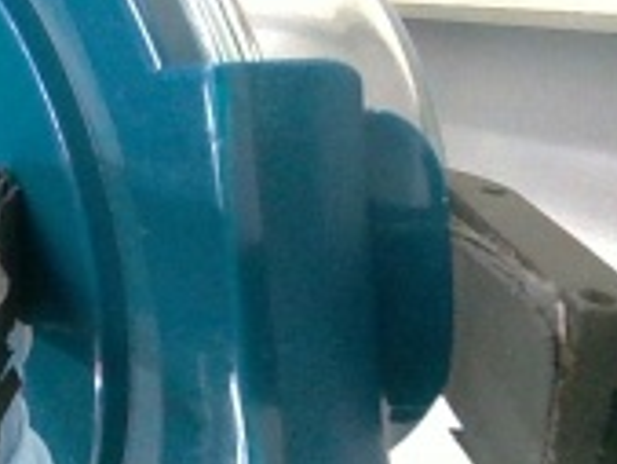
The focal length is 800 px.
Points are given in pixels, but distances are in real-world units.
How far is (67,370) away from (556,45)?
0.139 m

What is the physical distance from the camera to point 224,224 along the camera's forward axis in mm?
68

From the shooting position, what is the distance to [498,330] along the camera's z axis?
3.31 inches

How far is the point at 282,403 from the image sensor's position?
0.071 meters

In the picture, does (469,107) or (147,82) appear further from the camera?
(469,107)

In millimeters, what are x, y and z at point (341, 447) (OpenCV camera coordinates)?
(3, 19, 74)

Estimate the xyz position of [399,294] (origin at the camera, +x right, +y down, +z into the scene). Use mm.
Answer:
(9, 6, 84)

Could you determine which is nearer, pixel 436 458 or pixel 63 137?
pixel 63 137

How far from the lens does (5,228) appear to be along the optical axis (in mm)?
87

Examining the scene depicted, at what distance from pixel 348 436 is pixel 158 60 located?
3.8 centimetres

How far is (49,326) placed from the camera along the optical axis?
0.303 feet

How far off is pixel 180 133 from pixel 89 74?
0.049 feet

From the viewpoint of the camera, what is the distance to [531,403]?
3.11 inches

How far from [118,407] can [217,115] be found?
0.120ft

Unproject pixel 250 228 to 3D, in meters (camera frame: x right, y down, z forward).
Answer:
(-0.005, 0.000, 0.068)

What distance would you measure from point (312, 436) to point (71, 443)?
0.036 meters

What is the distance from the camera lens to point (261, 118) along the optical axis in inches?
2.65

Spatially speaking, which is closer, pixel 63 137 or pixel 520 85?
pixel 63 137

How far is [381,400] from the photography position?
0.078 metres

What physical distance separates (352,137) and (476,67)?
0.135 meters

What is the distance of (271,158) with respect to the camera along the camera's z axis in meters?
0.068
